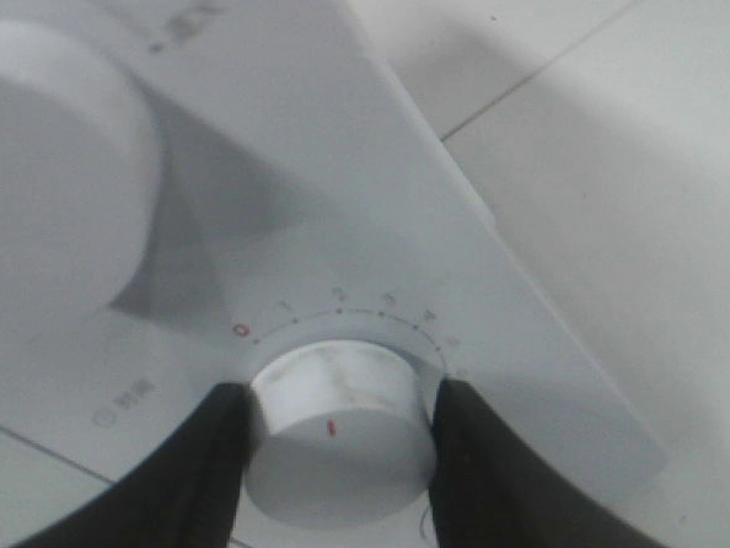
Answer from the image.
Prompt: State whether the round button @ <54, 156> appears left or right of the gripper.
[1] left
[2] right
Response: 1

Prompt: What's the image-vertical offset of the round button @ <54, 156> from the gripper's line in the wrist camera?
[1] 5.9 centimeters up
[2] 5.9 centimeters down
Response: 1

